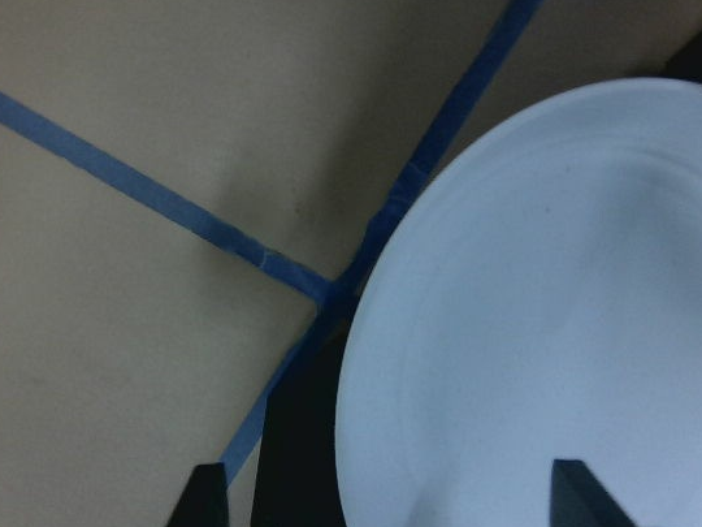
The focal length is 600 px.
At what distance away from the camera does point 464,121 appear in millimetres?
216

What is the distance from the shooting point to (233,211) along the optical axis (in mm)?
220

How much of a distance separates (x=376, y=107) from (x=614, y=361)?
124 mm

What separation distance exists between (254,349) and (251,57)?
10.8 centimetres

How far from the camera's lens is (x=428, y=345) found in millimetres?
200

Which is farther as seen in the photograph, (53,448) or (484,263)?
(53,448)

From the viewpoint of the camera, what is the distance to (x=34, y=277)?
0.221 m

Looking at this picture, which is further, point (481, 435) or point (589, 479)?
point (481, 435)

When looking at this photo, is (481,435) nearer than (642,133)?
No

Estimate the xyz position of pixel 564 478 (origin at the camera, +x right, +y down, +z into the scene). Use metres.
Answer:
(0.048, 0.048, 0.136)

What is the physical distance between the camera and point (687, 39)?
214 mm

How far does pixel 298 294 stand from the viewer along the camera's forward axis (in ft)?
0.752

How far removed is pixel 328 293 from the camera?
9.04 inches

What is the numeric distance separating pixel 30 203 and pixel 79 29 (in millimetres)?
63

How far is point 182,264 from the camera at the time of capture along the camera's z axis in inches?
8.81

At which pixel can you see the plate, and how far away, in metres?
(570, 340), 0.213 metres

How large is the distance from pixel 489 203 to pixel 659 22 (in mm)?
95

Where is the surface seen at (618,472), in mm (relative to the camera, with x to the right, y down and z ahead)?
(98, 77, 223)
